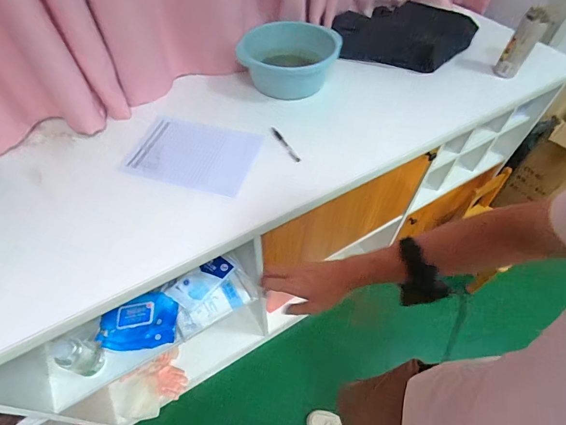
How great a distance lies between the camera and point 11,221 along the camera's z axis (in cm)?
75.8

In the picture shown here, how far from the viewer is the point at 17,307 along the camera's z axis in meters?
0.737

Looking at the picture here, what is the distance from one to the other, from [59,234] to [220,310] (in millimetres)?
460

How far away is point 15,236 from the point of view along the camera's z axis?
75.7cm

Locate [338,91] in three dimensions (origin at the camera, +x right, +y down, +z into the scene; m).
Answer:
(0.177, -0.389, 1.039)

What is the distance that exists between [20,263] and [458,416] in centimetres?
90.7

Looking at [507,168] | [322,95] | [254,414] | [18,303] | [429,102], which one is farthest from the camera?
[507,168]

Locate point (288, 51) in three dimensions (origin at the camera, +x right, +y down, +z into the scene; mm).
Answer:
(18, -525, 1059)

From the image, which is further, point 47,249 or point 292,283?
point 47,249

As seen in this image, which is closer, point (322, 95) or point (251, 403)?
point (322, 95)

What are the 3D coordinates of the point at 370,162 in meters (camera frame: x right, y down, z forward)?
(0.350, -0.198, 1.295)

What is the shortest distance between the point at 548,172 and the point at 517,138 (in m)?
0.218

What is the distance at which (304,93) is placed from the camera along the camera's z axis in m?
0.918

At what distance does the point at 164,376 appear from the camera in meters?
1.246

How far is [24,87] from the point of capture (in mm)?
761

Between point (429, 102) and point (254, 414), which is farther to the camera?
point (254, 414)

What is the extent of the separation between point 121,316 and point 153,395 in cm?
52.1

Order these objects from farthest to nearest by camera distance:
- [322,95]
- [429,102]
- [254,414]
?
1. [254,414]
2. [429,102]
3. [322,95]

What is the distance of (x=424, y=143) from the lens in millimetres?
1247

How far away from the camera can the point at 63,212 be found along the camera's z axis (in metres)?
0.820

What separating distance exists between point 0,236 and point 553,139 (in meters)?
1.920

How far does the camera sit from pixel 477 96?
112.8cm

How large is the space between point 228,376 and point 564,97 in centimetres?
210.1
